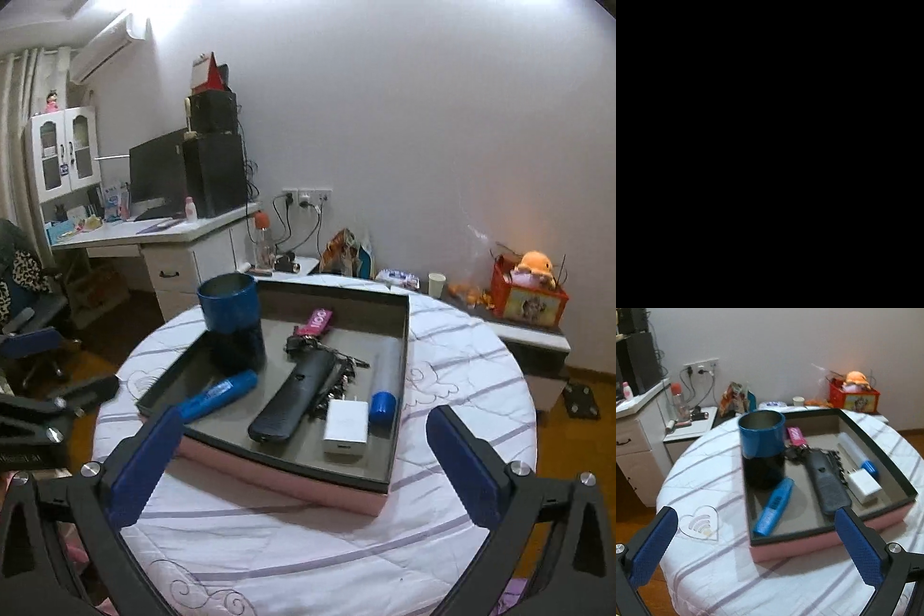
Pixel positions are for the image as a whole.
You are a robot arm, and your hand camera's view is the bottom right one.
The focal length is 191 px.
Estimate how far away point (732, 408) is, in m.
1.237
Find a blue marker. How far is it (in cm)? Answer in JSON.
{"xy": [774, 508], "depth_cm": 25.4}
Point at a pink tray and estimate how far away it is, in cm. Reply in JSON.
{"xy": [830, 546], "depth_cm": 20.5}
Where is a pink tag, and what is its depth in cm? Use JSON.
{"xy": [795, 435], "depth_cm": 38.3}
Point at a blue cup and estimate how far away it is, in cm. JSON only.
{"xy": [761, 438], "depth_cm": 25.0}
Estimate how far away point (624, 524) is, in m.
1.023
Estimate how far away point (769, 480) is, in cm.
29.1
